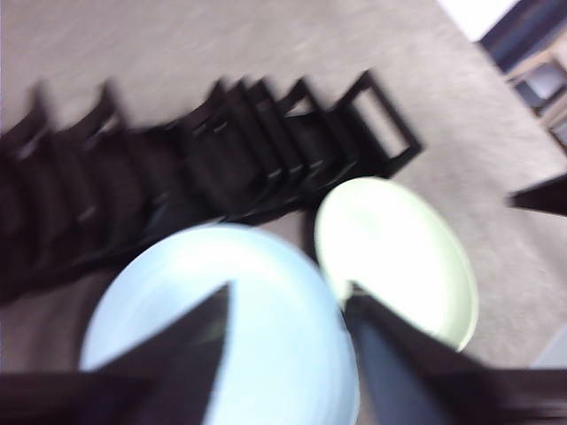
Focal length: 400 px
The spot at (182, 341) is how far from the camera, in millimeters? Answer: 90 mm
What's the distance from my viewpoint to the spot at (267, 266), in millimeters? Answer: 356 mm
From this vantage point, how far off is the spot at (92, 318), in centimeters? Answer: 28.1 cm
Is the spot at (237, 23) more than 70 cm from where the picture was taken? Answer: no
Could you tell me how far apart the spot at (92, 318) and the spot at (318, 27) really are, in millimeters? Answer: 536 mm
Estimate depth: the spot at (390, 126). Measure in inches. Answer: 22.4 in
